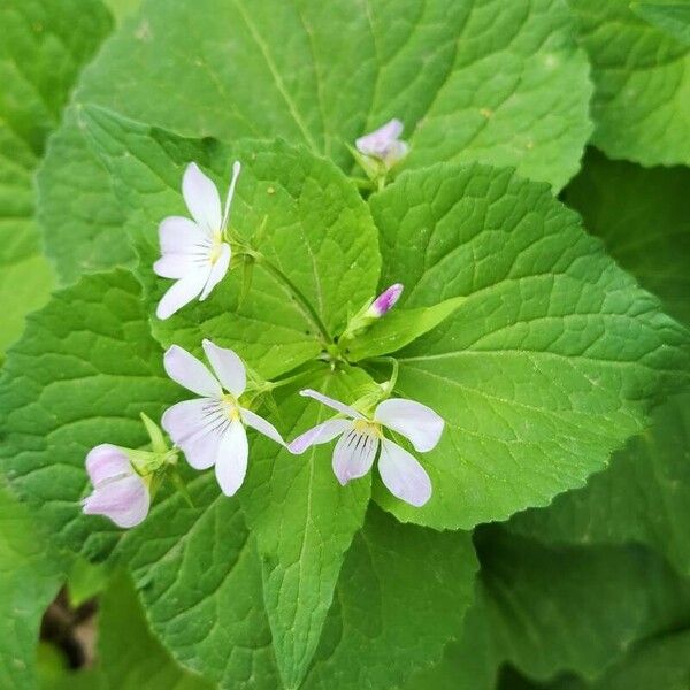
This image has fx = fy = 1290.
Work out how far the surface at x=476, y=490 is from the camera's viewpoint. roughly 18.2 cm
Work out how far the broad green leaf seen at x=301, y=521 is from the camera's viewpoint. roughly 17.9 cm
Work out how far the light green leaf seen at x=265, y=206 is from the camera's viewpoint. roughly 19.0 cm
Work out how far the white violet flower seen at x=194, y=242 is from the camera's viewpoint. roughly 17.9 cm
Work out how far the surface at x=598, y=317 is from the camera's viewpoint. roughly 18.5 cm
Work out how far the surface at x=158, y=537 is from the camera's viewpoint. roughly 20.3 cm
